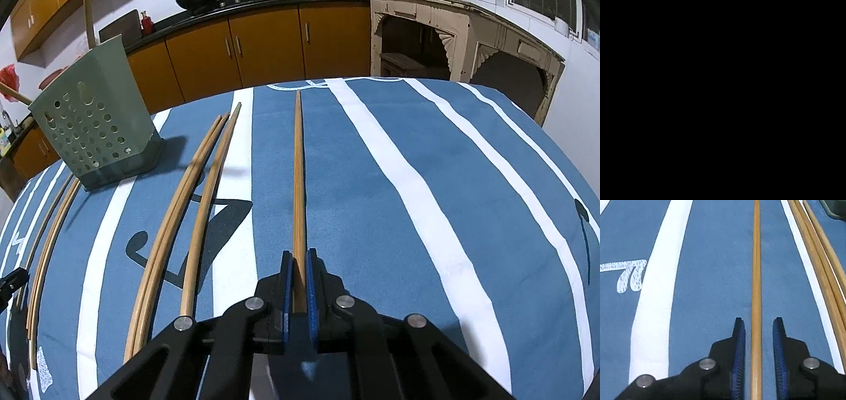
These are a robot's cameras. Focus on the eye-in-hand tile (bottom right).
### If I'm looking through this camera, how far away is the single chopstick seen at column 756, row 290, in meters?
0.147 meters

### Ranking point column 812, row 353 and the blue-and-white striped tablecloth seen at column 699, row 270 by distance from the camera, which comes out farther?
The blue-and-white striped tablecloth seen at column 699, row 270

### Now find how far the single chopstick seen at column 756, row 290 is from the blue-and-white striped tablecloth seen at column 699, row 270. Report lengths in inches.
1.9 inches

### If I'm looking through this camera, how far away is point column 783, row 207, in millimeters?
204 millimeters

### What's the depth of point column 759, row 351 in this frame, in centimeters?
12.3 centimeters

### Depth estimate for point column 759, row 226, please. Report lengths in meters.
0.186 meters

